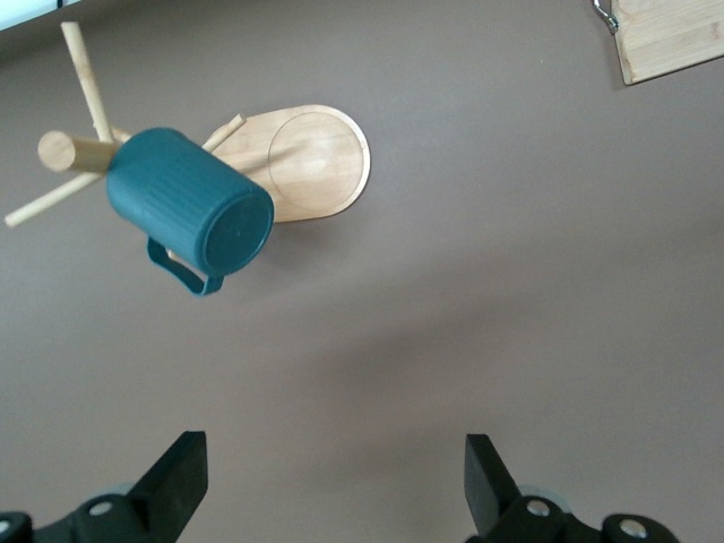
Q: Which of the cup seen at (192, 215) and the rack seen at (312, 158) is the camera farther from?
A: The rack.
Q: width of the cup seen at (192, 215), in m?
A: 0.119 m.
